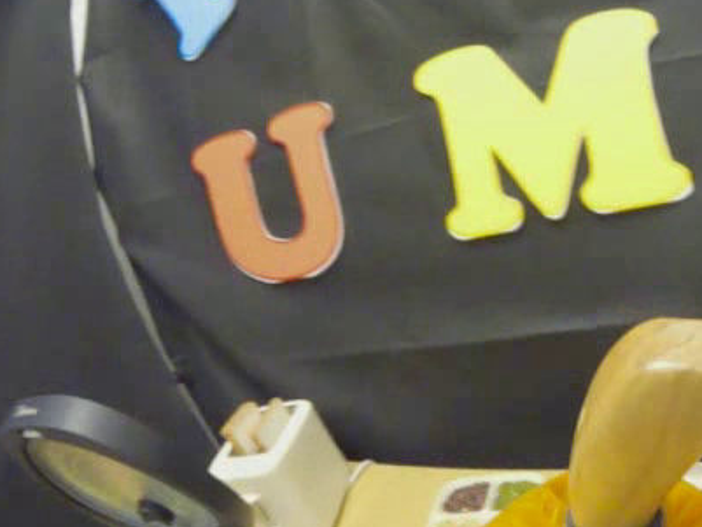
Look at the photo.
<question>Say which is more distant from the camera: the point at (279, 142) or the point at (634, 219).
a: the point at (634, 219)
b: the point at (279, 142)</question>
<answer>b</answer>
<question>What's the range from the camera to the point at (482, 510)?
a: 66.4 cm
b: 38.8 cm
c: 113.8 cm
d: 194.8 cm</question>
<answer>a</answer>
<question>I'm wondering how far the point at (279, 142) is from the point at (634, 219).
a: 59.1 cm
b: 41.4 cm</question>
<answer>a</answer>
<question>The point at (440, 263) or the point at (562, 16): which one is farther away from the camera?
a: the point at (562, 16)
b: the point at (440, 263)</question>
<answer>b</answer>
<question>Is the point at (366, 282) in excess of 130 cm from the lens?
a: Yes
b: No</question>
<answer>b</answer>
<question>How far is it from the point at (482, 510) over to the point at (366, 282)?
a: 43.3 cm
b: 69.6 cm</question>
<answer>a</answer>
